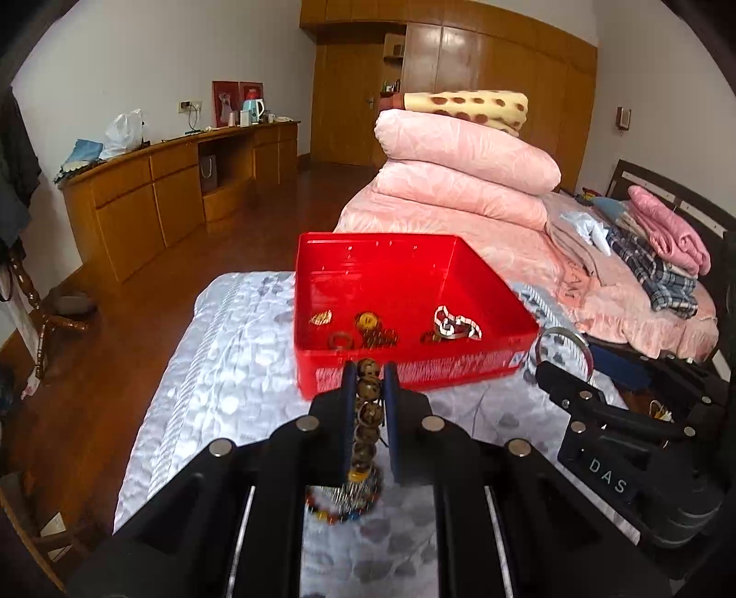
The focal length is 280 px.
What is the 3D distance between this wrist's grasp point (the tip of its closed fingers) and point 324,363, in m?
0.09

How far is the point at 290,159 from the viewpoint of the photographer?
2.42 meters

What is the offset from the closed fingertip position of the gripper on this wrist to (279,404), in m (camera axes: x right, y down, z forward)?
(-0.083, 0.059, 0.110)

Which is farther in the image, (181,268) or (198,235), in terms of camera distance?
(198,235)

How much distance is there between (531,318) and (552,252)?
0.65m

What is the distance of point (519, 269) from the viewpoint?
0.72 meters

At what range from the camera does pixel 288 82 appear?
2.51 m

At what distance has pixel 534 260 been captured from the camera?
71.7 cm

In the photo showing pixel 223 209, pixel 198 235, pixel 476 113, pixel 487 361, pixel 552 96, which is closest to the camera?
pixel 487 361

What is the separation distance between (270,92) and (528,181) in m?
2.89

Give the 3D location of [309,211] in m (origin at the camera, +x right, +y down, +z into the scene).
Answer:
(-0.441, -0.662, 1.961)

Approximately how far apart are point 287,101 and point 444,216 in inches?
120.31

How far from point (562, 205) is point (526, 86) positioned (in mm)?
2013

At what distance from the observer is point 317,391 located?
236 mm

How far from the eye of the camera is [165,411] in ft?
0.68

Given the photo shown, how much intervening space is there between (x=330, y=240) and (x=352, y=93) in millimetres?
3787

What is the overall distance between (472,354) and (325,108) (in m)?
4.11

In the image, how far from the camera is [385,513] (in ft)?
0.56

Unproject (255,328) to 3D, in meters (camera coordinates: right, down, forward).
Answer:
(-0.134, 0.031, 0.314)

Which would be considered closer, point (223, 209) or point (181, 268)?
point (181, 268)

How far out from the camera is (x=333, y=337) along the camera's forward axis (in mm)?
309

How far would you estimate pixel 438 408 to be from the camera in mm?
252

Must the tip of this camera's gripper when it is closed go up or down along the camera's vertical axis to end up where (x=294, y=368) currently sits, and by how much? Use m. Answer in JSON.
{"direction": "down", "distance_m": 0.032}

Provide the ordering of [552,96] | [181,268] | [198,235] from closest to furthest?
[181,268]
[198,235]
[552,96]

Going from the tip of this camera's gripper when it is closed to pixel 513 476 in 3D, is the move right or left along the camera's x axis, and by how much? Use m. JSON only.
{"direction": "right", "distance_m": 0.035}

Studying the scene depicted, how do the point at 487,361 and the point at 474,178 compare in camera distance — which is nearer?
the point at 487,361

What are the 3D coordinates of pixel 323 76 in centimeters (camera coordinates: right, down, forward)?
(-63.8, -310.8, 294.9)
